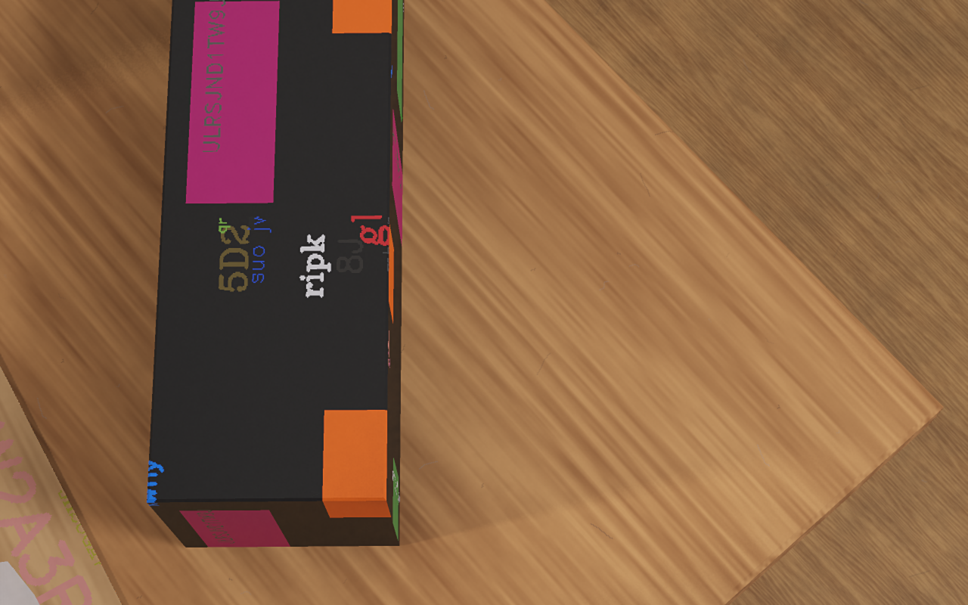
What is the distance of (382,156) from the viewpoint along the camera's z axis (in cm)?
58.2

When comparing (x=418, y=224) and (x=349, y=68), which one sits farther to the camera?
(x=418, y=224)

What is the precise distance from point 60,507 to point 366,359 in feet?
0.426

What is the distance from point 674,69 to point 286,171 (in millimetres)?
1101

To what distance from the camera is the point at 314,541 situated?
60.8cm

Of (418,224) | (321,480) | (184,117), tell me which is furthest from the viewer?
(418,224)

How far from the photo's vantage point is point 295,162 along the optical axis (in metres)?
0.582

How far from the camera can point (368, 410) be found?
21.95 inches

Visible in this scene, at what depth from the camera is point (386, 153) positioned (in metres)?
0.583

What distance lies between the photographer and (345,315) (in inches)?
22.31

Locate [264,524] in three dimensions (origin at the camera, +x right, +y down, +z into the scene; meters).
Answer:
(-0.067, 0.068, 0.582)

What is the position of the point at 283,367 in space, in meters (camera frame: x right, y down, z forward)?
(-0.059, 0.019, 0.562)

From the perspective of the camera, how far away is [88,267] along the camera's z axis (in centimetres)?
64.8

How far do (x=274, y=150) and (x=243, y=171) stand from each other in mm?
12

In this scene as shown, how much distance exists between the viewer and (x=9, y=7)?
2.229 feet

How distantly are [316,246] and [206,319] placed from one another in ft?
0.130

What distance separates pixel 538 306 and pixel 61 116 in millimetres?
182

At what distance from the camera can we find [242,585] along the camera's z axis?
61.4cm

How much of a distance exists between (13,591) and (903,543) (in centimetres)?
115.0

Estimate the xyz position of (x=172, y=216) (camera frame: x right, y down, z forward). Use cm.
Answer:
(-9.5, -2.6, 57.7)

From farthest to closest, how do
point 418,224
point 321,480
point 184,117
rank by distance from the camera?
point 418,224
point 184,117
point 321,480

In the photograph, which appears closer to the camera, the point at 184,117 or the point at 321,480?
the point at 321,480
